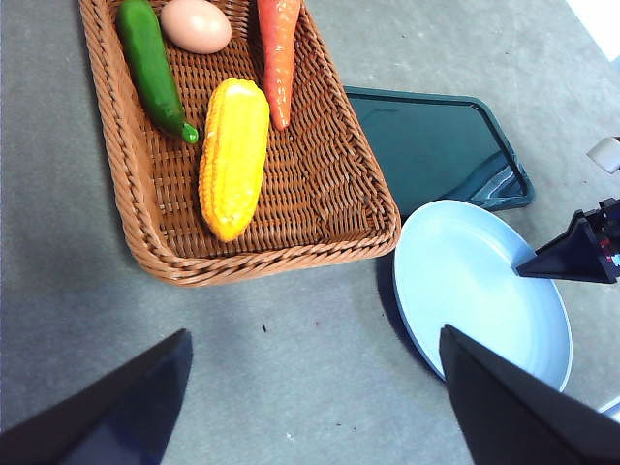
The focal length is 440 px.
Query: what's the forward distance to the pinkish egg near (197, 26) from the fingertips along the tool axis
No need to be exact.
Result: 298 mm
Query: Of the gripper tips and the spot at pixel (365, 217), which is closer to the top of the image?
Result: the spot at pixel (365, 217)
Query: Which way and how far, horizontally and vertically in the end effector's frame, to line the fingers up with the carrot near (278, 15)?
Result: left 35 mm; up 114 mm
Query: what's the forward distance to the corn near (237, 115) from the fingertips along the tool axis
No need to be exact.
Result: 226 mm
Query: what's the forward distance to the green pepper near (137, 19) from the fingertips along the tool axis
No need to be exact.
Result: 270 mm
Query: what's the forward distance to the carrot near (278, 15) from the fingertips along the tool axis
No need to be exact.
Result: 320 mm
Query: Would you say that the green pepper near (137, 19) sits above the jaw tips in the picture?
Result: yes
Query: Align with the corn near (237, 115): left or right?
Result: left
